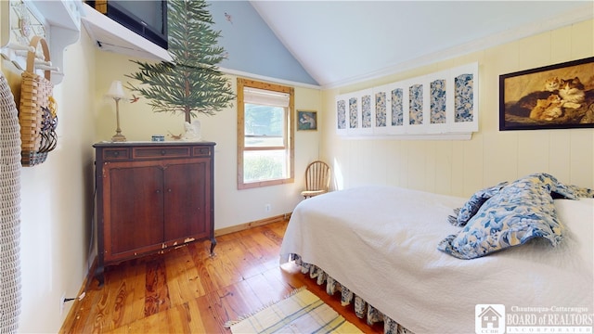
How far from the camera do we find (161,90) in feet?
8.59

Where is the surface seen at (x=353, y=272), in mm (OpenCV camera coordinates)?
(392, 736, 1621)

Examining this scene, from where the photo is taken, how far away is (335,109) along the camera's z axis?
3.81 m

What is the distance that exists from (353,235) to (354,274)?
0.26 metres

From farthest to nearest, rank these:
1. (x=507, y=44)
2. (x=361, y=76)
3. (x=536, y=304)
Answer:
(x=361, y=76) → (x=507, y=44) → (x=536, y=304)

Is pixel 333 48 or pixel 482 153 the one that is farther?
pixel 333 48

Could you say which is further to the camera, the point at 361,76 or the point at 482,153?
the point at 361,76

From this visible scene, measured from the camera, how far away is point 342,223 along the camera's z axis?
175cm

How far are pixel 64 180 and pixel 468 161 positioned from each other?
3.40 metres

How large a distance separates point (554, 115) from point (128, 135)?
388 cm

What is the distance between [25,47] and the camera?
852 mm

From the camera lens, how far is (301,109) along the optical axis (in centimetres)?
383

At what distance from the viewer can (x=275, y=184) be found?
364cm

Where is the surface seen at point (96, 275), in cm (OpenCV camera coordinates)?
(-166, 89, 192)

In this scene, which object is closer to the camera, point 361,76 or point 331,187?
point 361,76

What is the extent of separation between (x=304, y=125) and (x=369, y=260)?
2728 millimetres

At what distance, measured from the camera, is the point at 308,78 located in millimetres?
3875

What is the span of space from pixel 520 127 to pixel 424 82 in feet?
3.24

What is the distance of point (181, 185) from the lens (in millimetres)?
2281

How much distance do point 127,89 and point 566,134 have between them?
3975 millimetres

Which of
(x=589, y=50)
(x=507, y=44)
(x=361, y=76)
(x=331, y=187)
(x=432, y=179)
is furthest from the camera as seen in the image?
(x=331, y=187)

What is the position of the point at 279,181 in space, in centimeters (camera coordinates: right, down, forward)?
(-27, 23, 368)

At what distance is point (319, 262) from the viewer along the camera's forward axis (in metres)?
1.92
